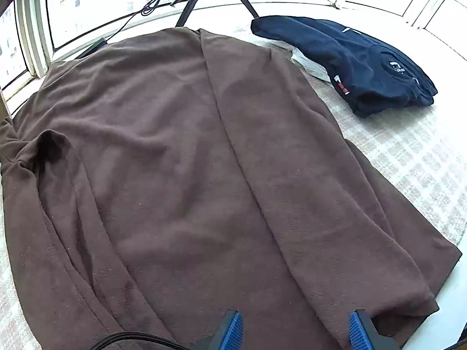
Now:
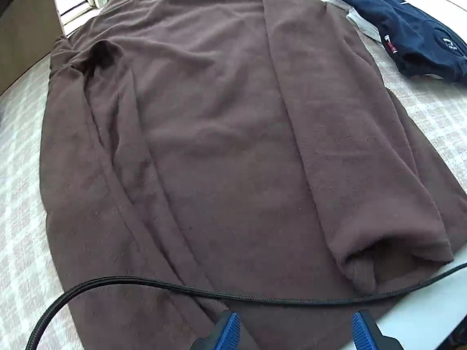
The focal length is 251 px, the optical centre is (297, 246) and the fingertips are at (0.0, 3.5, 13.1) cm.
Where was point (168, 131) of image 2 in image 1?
[139, 242]
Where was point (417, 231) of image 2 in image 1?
[405, 297]
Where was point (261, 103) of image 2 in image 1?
[226, 191]
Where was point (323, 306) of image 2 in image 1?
out of view
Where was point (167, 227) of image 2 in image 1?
[170, 349]
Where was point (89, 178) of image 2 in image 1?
[76, 311]
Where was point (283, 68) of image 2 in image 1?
[241, 143]
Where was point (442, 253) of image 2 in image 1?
[429, 307]
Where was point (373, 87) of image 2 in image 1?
[335, 147]
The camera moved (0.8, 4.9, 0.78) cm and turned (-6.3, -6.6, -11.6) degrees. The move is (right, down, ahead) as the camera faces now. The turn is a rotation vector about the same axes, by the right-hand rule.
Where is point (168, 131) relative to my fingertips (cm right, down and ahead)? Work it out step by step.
Same point in image 1: (139, 242)
Lens distortion: too large to triangulate
Depth ~ 16.8 cm
Right of the camera ~ -10.5 cm
Down from the camera ~ -9.3 cm
From the fingertips = (right, down, depth) - fingertips = (-10.5, -9.3, 16.8) - (0.0, 3.5, 13.1) = (-10.5, -12.8, 3.7) cm
If I closed now, would that point be between the fingertips? no
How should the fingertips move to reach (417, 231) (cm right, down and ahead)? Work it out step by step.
Same point in image 1: (405, 297)
Lens distortion: too large to triangulate
Depth ~ 17.9 cm
Right of the camera ~ 9.3 cm
Down from the camera ~ -1.2 cm
From the fingertips = (right, down, depth) - fingertips = (9.3, -1.2, 17.9) - (0.0, 3.5, 13.1) = (9.3, -4.7, 4.8) cm
If I closed now, would that point be between the fingertips? no
